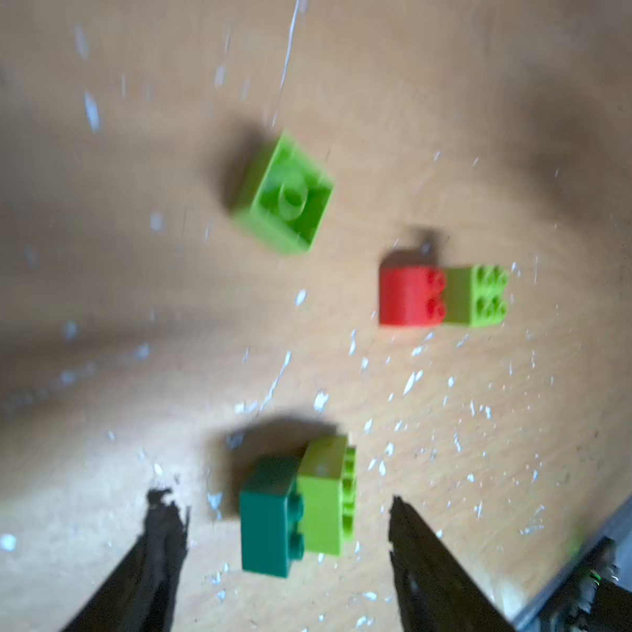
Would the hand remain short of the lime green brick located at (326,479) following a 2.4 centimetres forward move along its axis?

Yep

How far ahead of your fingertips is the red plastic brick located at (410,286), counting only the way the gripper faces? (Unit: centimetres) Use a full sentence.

The approach depth from the fingertips to the red plastic brick located at (410,286) is about 12.2 centimetres.

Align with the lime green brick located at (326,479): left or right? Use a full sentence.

With respect to the fingers, the lime green brick located at (326,479) is located on the right.

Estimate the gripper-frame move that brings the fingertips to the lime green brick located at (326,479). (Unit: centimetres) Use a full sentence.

Measured from the fingertips in the gripper's own frame, the lime green brick located at (326,479) lies 1.9 centimetres to the right, 3.6 centimetres down and 4.3 centimetres forward.

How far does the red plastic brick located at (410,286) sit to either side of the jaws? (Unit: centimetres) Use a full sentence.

The left/right displacement of the red plastic brick located at (410,286) relative to the tool tip is 7.3 centimetres to the right.

